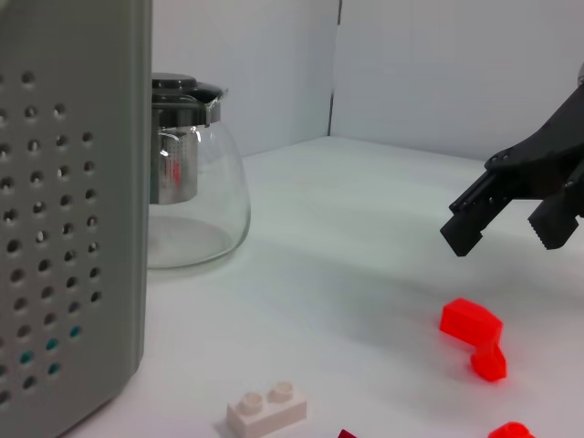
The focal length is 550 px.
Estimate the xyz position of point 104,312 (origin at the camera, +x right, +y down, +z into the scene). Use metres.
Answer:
(-0.072, 0.035, 0.220)

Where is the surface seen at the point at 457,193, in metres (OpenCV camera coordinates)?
(0.186, -0.032, 0.607)

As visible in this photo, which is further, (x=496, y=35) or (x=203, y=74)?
(x=496, y=35)

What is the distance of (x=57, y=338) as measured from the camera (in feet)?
0.664

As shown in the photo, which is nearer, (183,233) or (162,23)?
(183,233)

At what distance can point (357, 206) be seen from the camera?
1.781ft

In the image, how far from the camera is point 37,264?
18.7 cm

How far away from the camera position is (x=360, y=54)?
2.719ft

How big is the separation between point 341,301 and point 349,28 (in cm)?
58.6

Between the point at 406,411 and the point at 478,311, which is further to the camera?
the point at 478,311

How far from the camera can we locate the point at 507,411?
263 mm

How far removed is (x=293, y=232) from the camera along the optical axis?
46.7cm

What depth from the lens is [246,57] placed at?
2.184 ft

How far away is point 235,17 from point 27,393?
0.528 m

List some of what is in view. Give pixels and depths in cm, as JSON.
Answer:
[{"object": "bin wall", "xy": [64, 228], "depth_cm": 19.5}]

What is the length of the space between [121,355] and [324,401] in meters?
0.094

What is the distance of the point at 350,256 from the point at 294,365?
153 mm

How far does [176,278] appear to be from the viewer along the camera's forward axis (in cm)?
37.0
